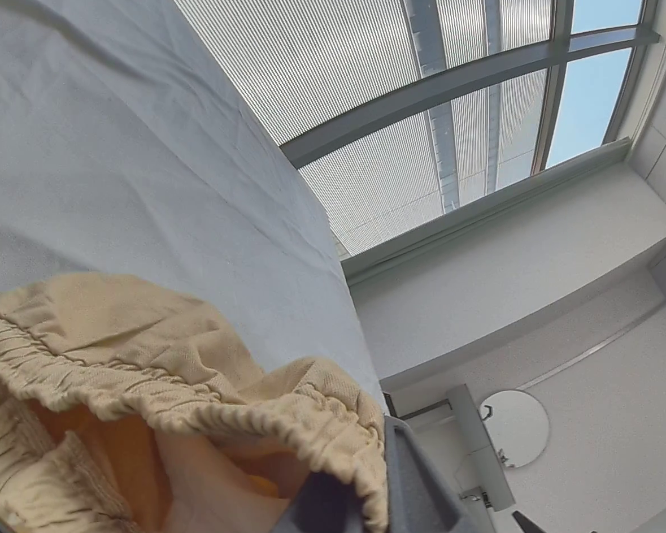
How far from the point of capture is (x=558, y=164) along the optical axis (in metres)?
1.804

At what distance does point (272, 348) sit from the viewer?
0.516 metres

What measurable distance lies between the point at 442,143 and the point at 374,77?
22.67 inches

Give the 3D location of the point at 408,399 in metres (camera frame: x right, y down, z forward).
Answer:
(0.634, 1.148, 2.326)

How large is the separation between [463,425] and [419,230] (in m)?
1.516

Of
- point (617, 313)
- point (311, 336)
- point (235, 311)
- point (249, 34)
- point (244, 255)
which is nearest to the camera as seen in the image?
point (235, 311)

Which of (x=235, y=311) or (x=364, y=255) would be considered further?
(x=364, y=255)

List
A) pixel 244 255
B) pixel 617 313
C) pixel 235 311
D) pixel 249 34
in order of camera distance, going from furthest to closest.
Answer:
pixel 617 313 > pixel 249 34 > pixel 244 255 > pixel 235 311

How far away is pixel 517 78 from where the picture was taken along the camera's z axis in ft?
4.107

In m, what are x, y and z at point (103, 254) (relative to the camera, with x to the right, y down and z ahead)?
(-0.248, -0.014, 0.275)

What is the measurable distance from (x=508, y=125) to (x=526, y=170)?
0.589 m

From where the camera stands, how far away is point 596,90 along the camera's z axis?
138.6 cm

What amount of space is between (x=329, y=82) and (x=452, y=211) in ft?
3.969

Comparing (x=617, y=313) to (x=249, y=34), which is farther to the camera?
(x=617, y=313)

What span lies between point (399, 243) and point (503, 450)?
1.929 m

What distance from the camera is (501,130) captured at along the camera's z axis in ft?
5.067

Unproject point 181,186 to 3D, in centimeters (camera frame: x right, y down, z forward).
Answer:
(-25.7, -13.3, 46.0)

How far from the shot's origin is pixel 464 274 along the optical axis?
194.2 cm

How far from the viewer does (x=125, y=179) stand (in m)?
0.340

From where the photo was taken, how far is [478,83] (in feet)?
3.911

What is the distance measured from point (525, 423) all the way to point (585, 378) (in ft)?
2.195

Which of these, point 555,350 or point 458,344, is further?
point 555,350

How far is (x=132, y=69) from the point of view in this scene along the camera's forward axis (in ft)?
1.333
